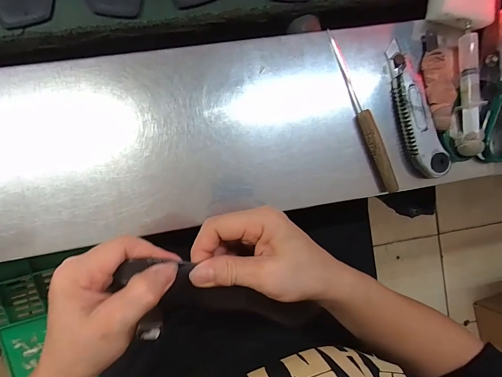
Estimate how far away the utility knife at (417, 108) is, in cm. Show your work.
Edge pixels: (388, 45), (440, 177)
Actual size across the line of sight ≈ 16.7 cm
Size in pixels = √((440 − 388)² + (177 − 45)²) = 142 px
Focal length ≈ 300 px
Distance from the camera = focal length × actual size ÷ size in pixels = 300 × 16.7 ÷ 142 = 35.3 cm
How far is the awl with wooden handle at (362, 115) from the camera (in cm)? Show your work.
Edge pixels: (329, 30), (390, 193)
Actual size across the line of sight ≈ 20.2 cm
Size in pixels = √((390 − 329)² + (193 − 30)²) = 174 px
Distance from the camera = focal length × actual size ÷ size in pixels = 300 × 20.2 ÷ 174 = 34.8 cm
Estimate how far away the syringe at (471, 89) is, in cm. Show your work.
Edge pixels: (465, 25), (472, 157)
Actual size across the line of sight ≈ 15.3 cm
Size in pixels = √((472 − 465)² + (157 − 25)²) = 132 px
Distance from the camera = focal length × actual size ÷ size in pixels = 300 × 15.3 ÷ 132 = 34.8 cm
